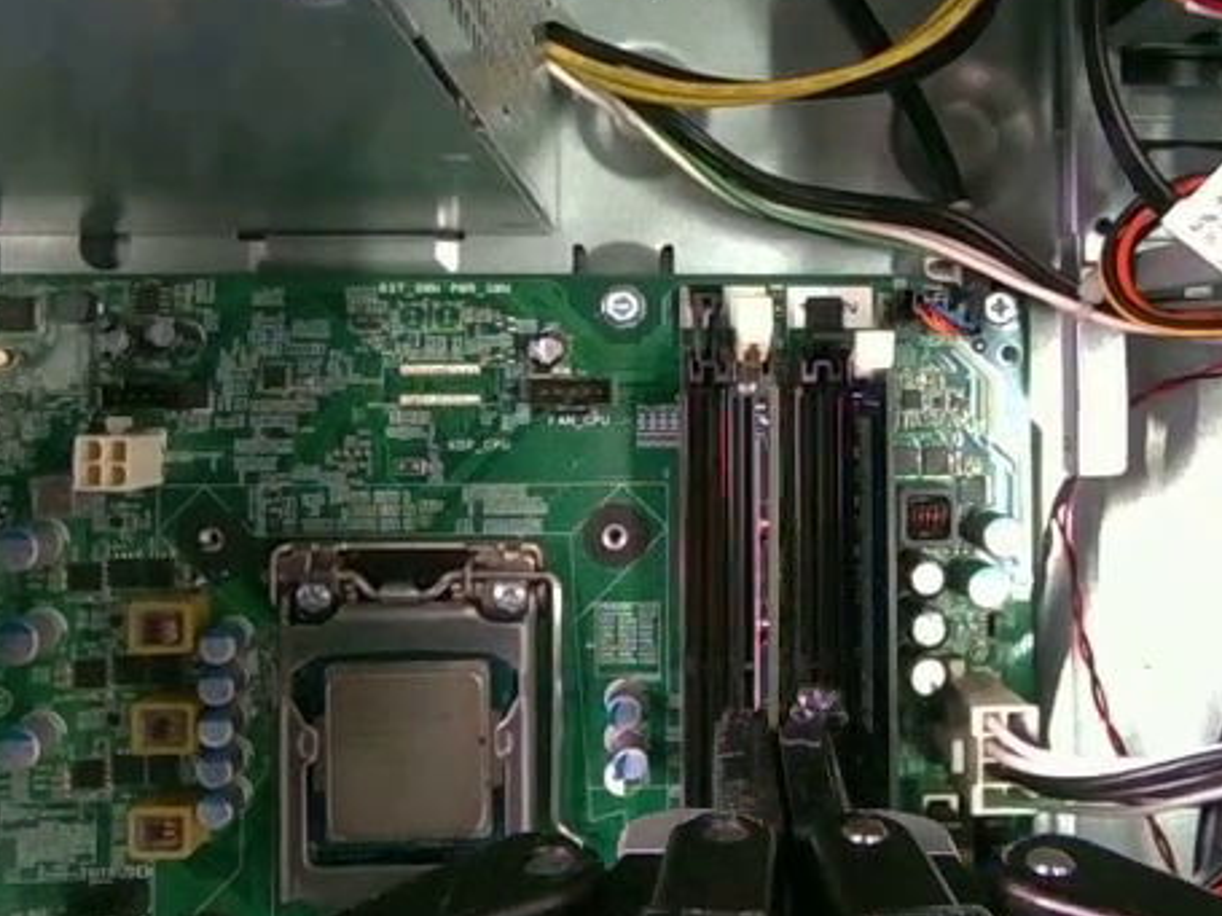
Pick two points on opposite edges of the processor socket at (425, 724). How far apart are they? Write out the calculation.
Actual size: about 5.0 cm
Endpoints: (284, 728), (560, 721)
Apparent size = sqrt((560 - 284)^2 + (728 - 721)^2) = 276 px
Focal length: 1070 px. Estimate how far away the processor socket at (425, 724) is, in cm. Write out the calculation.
Distance from the camera = focal length * actual size / apparent size = 1070 * 5.0 / 276 = 19.4 cm
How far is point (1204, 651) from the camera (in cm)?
22.3
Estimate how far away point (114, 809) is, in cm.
19.5
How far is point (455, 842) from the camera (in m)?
0.192
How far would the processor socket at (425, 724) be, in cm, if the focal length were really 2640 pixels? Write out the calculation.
Distance from the camera = focal length * actual size / apparent size = 2640 * 5.0 / 276 = 47.8 cm
